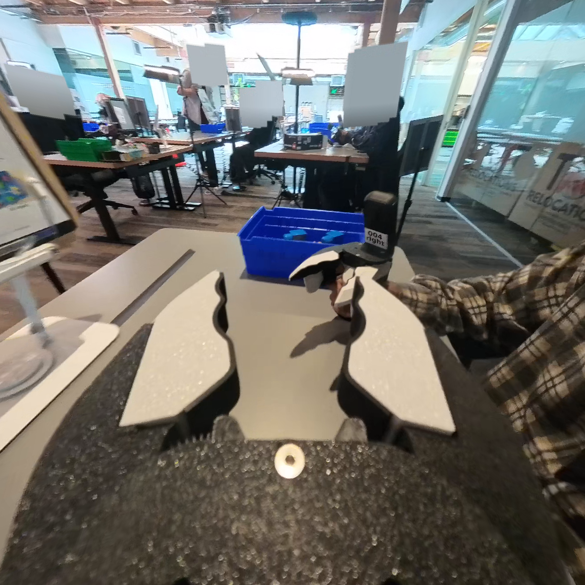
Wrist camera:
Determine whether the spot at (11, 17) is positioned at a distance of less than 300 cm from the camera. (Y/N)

N.

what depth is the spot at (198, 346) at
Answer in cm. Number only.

8

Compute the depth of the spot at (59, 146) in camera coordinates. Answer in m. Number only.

1.84

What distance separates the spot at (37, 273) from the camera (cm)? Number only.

188

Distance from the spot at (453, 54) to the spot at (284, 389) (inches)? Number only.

235

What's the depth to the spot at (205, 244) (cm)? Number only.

71

